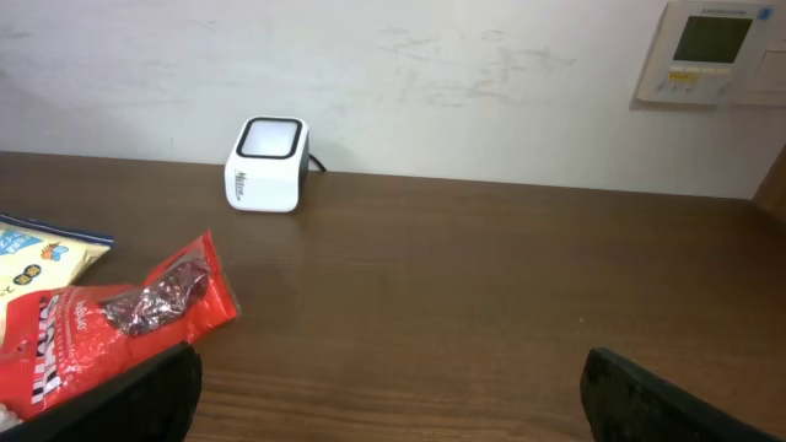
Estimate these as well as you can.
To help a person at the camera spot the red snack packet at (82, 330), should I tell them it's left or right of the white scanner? left
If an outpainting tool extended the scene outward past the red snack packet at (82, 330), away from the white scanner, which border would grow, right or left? left
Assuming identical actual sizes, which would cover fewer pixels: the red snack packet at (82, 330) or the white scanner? the white scanner
